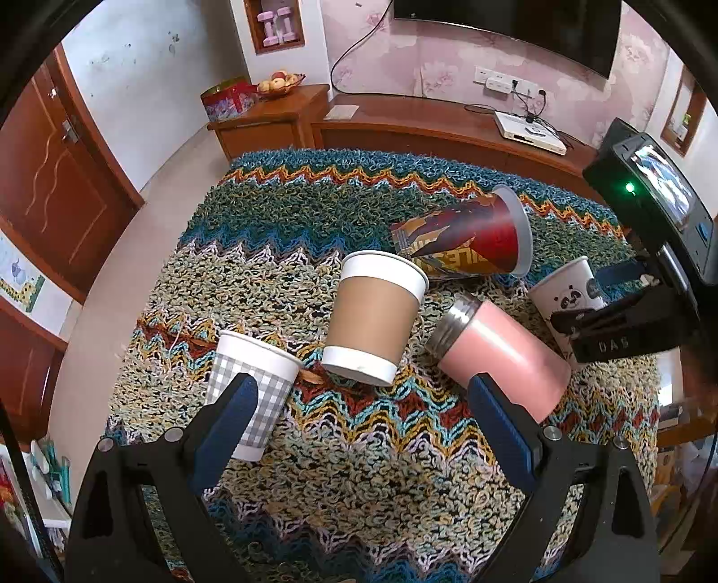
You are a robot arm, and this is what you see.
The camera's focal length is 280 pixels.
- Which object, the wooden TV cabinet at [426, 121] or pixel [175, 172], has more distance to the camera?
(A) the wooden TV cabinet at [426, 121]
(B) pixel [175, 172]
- B
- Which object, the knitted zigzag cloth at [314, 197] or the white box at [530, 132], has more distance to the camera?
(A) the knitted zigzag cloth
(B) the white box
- B
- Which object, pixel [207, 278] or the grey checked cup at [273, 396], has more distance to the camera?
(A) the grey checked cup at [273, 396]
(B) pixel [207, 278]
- B
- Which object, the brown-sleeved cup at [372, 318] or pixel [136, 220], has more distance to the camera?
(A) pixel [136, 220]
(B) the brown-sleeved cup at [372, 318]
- A
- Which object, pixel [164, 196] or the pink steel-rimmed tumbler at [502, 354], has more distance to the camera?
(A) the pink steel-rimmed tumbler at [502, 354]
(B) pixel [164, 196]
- B
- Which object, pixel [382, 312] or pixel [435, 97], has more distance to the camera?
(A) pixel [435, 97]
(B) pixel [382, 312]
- A
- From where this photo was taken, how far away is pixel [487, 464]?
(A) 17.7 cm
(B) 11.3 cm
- A
